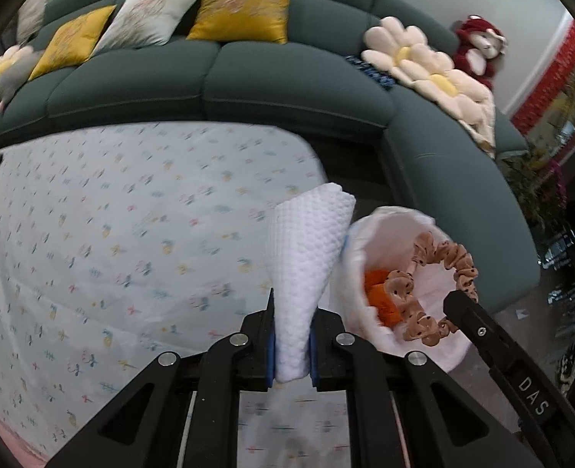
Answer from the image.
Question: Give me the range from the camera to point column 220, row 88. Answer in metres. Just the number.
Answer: 0.622

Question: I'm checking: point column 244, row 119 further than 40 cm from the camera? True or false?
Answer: true

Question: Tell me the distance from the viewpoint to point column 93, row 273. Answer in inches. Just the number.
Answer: 8.4

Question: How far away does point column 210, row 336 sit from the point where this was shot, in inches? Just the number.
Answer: 8.7

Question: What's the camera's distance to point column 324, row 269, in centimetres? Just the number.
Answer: 10.1

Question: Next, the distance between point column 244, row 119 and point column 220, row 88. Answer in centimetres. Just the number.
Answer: 14.0

